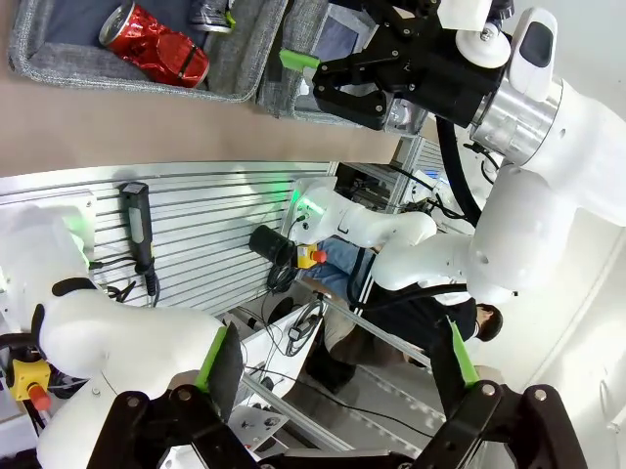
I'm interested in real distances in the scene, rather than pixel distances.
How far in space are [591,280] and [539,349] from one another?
0.924 m

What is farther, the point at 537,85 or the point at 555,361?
the point at 555,361

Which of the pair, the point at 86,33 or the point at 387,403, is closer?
the point at 86,33

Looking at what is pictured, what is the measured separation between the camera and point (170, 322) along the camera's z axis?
0.348m

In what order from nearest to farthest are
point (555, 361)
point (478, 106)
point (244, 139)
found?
point (478, 106) < point (244, 139) < point (555, 361)

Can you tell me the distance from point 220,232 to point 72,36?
24.40 inches

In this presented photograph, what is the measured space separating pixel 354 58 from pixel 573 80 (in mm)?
3626

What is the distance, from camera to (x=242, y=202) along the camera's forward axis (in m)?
0.857

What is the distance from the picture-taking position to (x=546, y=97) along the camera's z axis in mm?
204

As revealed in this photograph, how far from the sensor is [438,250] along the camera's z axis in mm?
830

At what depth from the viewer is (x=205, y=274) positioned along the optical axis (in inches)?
33.98

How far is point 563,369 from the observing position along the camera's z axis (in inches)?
103.17

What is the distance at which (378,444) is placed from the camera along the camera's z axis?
9.466ft

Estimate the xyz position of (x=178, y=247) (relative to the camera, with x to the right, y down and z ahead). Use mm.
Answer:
(-305, 15, 741)

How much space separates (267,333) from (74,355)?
2.661 ft

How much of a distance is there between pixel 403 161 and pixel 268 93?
174.2 centimetres

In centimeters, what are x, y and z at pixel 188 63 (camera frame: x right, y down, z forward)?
(-14.0, -19.3, 33.5)

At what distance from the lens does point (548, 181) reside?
0.254m

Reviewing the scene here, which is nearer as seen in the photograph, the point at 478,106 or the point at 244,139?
the point at 478,106

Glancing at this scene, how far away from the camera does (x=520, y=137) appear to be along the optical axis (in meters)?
0.226

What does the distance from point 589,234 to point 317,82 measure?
360.9cm

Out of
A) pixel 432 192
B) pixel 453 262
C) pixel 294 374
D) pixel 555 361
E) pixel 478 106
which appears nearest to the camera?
pixel 478 106

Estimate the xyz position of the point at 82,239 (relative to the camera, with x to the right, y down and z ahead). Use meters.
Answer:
(-0.393, -0.002, 0.505)
